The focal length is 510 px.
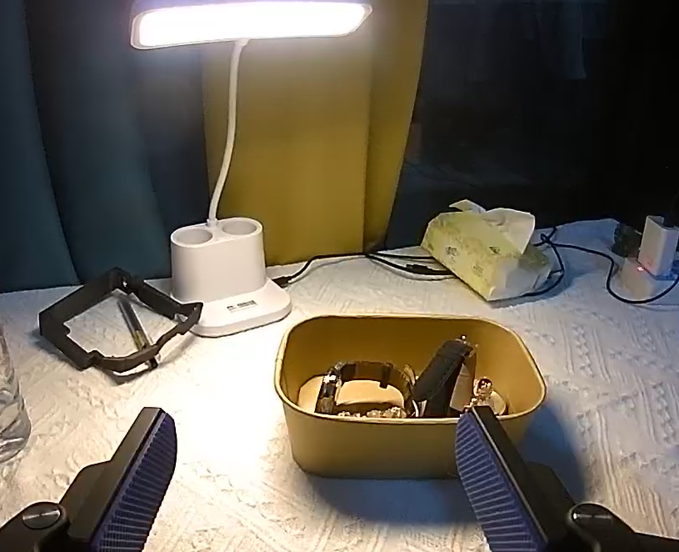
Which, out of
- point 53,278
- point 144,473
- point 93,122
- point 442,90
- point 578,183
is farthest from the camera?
point 578,183

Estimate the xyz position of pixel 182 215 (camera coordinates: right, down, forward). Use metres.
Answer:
(-0.167, -0.065, 0.527)

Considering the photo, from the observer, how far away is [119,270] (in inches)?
18.57

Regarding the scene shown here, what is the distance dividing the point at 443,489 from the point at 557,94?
0.653 metres

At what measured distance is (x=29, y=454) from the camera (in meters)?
0.279

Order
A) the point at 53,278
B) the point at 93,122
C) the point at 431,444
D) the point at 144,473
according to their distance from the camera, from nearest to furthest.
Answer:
1. the point at 144,473
2. the point at 431,444
3. the point at 93,122
4. the point at 53,278

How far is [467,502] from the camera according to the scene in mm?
277

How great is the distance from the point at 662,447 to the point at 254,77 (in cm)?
47.2

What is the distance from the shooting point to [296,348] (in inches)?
13.78

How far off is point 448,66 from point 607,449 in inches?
19.72

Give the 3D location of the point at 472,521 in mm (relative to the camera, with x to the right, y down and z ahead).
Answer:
(78, 140, 264)

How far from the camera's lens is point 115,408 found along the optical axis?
1.092ft

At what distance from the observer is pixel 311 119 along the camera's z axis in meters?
0.495

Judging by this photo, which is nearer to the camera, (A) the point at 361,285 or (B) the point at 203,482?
(B) the point at 203,482

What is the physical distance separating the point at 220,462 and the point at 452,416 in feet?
0.485

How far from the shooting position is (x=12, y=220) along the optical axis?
444mm

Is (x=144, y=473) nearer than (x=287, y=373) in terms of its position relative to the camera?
Yes

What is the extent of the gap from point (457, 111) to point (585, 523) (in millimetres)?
645

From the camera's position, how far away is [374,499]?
0.280 meters

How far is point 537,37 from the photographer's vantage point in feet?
2.181

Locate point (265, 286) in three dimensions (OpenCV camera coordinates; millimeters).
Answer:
(-73, 10, 500)

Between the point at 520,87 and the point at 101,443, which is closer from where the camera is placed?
the point at 101,443

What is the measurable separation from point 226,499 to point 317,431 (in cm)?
6.9
